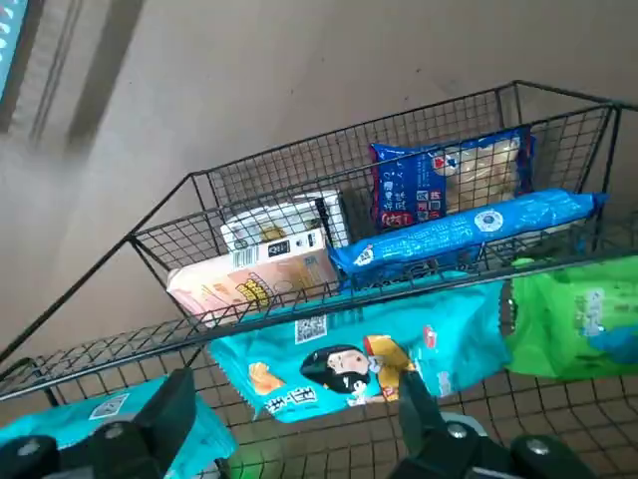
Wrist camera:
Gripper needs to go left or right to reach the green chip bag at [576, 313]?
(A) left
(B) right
(B)

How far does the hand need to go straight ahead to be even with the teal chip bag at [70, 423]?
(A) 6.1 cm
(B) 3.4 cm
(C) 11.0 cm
(B)

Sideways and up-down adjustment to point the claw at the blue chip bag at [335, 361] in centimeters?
1.5 cm right, then 0.5 cm up

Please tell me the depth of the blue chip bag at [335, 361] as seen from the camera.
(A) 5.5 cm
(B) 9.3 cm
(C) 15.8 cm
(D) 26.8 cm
(C)

